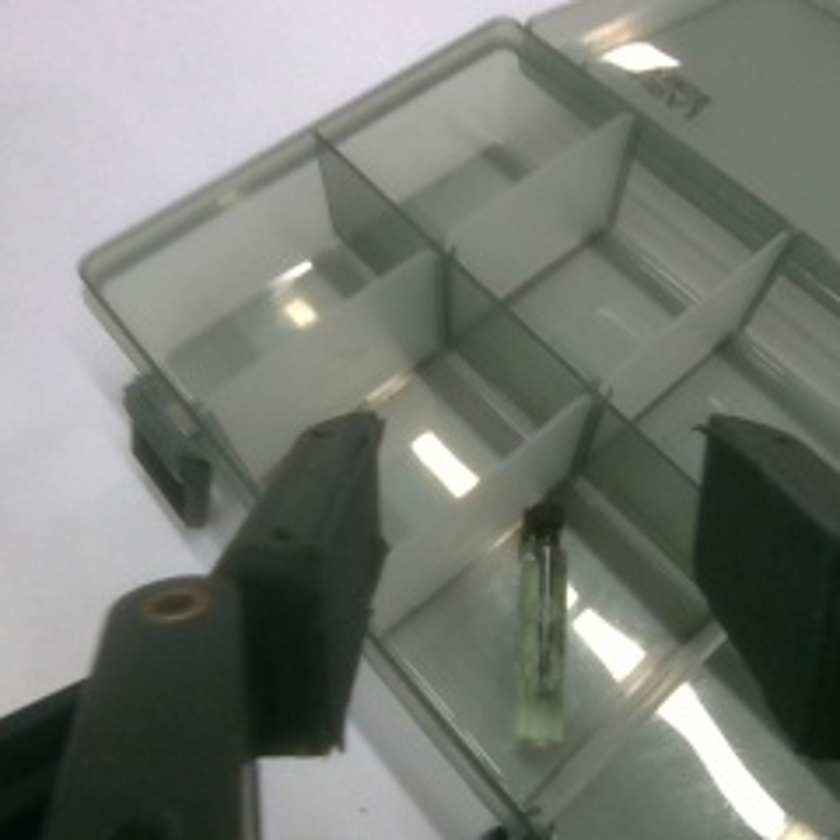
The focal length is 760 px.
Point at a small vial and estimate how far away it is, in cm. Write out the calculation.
Pixel: (537, 621)
Edges: (540, 505), (540, 747)
Size in pixels = 747 - 505 = 242 px
Real size ≈ 5.2 cm
Distance from the camera = focal length × real size / size in pixels = 760 × 5.2 / 242 = 16.3 cm
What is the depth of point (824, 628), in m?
0.07
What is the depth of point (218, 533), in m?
0.18
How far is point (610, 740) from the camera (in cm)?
15.6
